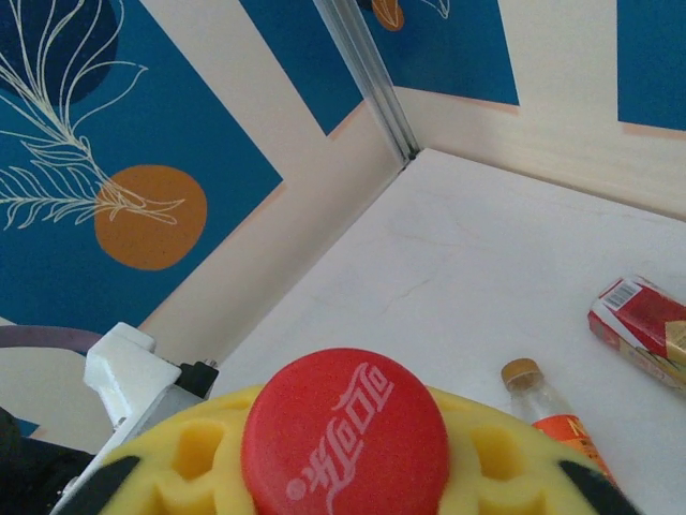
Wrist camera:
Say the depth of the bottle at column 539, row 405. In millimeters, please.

422 mm.

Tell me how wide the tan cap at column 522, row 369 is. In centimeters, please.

3.9 cm.

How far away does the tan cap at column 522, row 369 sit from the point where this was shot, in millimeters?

449 mm.

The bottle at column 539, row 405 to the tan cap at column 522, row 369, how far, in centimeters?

4.0 cm.

